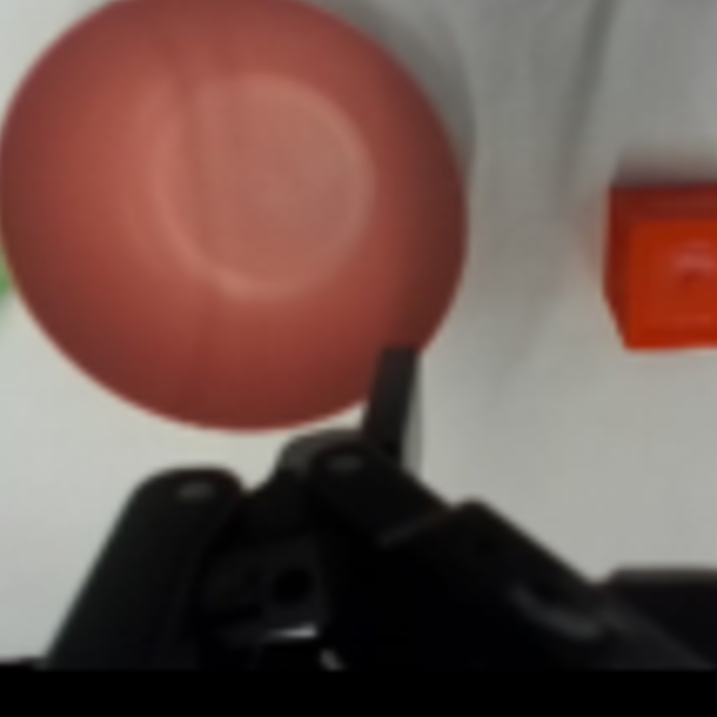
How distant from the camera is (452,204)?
30.4 cm

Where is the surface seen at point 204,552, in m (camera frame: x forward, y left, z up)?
(0.100, 0.017, -0.022)

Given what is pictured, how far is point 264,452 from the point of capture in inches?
16.43

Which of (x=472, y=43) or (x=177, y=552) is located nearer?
(x=177, y=552)

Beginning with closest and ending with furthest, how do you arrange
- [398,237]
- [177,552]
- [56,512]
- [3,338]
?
[177,552], [398,237], [3,338], [56,512]

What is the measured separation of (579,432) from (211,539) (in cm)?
31.8

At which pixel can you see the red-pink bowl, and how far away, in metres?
(231, 204), 0.363 metres

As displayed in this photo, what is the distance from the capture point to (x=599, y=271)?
14.01 inches

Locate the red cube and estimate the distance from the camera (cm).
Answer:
(686, 264), 30.0 cm

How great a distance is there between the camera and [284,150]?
351 mm

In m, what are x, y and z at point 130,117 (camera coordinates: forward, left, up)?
(0.338, 0.091, 0.098)

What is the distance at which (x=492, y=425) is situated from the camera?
397 mm

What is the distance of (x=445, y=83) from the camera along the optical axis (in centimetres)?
33.0

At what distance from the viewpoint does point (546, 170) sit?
1.115 feet

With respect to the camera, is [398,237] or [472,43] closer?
[472,43]

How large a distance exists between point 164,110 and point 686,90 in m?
0.219

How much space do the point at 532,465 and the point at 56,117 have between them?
260 mm

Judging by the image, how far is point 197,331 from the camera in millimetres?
373

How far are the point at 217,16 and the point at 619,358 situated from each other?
0.229m
